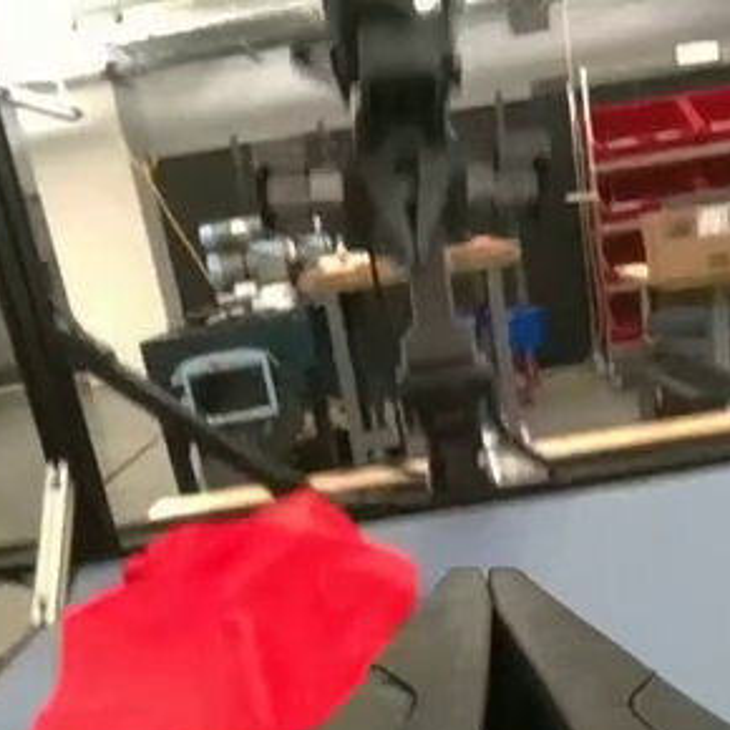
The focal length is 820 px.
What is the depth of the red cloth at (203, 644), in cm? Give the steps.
Real size: about 23.7 cm
Opposite edges: (56, 689), (415, 582)
Size in the image = sqrt((415 - 56)^2 + (689 - 582)^2) = 375 px
Distance from the camera = focal length * real size / size in the image = 820 * 23.7 / 375 = 51.8 cm
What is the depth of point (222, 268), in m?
2.972
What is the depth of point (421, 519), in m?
0.738
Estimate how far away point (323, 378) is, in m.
2.862
